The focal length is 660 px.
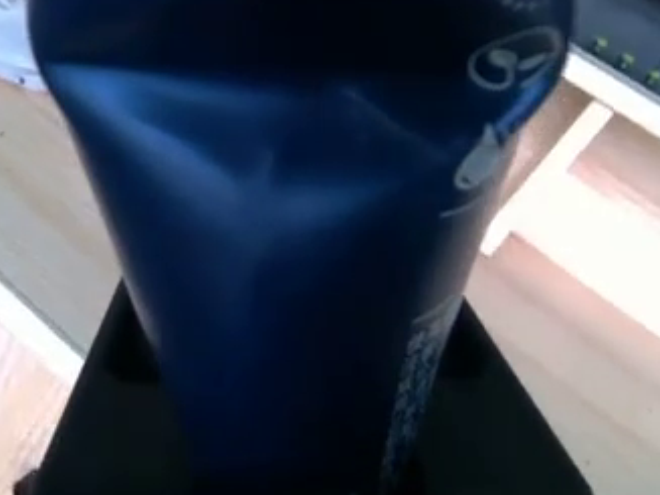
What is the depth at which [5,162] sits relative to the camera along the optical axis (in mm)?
359

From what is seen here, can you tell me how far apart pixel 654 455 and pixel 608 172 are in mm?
279

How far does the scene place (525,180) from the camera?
0.60 m

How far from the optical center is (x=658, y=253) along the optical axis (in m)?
0.69

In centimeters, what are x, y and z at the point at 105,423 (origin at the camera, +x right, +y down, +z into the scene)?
(-2.6, 2.0, 7.5)

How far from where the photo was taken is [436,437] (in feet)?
0.26

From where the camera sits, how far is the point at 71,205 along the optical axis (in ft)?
1.19

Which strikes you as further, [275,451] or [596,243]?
[596,243]

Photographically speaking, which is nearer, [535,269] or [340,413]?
[340,413]

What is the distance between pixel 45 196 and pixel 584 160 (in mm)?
514

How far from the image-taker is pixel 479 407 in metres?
0.08

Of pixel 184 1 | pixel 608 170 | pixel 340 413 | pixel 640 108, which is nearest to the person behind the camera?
pixel 184 1

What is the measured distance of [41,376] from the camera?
282 mm

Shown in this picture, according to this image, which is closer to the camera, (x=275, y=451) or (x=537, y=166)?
(x=275, y=451)

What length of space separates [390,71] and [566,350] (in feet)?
1.77

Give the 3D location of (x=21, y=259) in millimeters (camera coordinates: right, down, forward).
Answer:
(-152, 7, 311)

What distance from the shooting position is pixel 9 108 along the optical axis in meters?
0.40

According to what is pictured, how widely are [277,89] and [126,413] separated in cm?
4.7

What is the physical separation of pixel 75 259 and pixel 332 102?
12.32 inches

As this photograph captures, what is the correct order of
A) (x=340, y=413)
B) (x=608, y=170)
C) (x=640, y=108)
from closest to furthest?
(x=340, y=413) < (x=640, y=108) < (x=608, y=170)

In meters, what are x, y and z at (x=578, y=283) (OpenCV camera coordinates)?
(0.228, 0.033, 0.671)

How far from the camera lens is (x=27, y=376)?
0.29 metres

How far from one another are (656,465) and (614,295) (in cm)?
24.6
